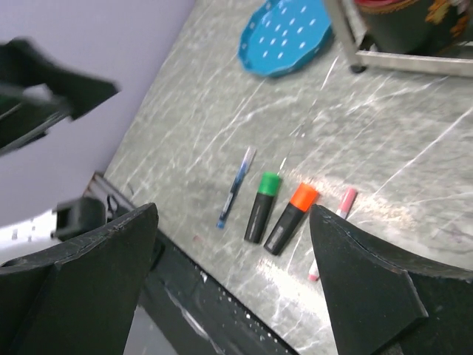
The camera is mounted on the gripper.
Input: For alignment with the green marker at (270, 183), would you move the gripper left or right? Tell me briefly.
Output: Right, I think.
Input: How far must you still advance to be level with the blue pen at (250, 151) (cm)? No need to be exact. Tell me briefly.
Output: Estimated 26cm.
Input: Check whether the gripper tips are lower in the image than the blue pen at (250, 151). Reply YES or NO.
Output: YES.
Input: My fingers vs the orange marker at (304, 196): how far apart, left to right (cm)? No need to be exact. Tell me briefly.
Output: 9cm right to line up with the orange marker at (304, 196).
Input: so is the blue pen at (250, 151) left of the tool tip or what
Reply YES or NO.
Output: NO
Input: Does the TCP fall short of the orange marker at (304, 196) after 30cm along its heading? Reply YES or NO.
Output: NO
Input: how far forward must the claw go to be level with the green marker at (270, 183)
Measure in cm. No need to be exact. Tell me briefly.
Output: Still 18cm.
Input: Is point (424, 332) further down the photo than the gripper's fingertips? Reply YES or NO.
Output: YES.
